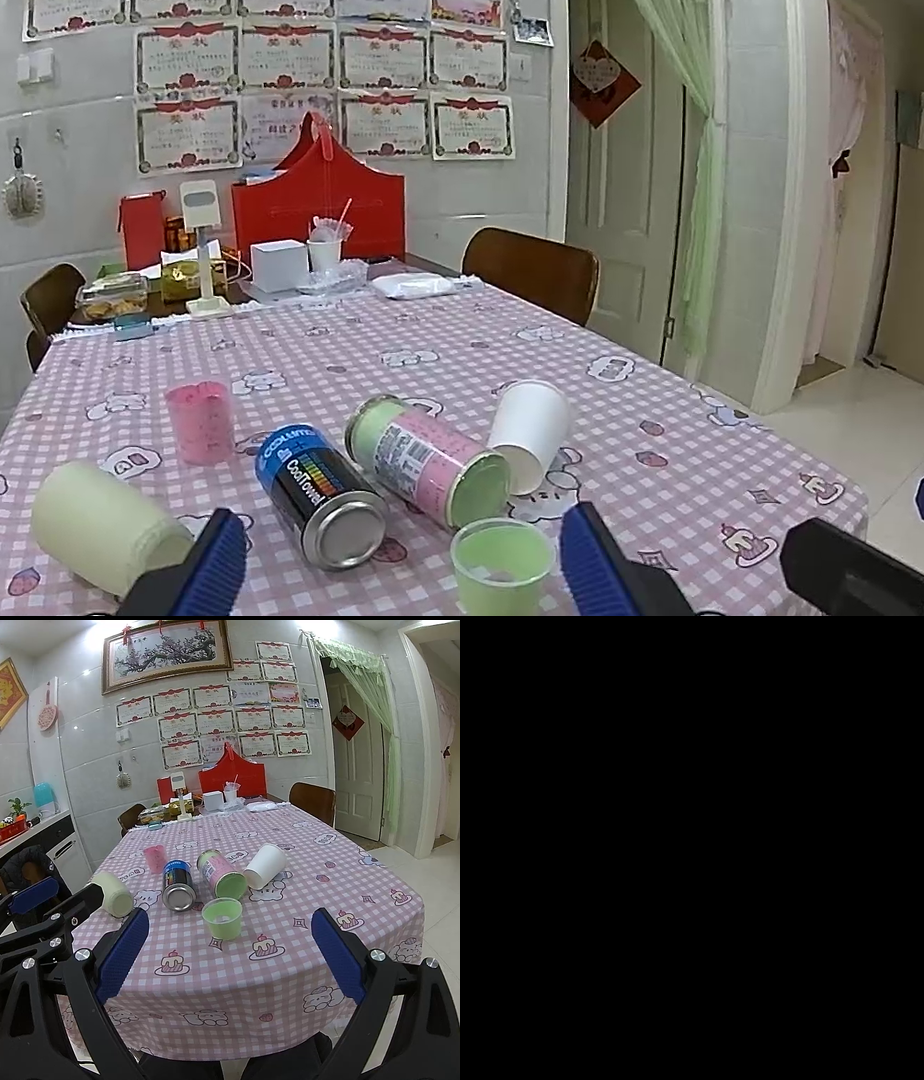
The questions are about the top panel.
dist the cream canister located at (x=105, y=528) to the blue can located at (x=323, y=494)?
145 mm

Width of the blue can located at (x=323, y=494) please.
64 mm

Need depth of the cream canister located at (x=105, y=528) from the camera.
312 mm

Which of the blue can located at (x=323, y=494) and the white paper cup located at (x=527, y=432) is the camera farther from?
the white paper cup

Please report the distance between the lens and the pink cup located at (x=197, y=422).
480 mm

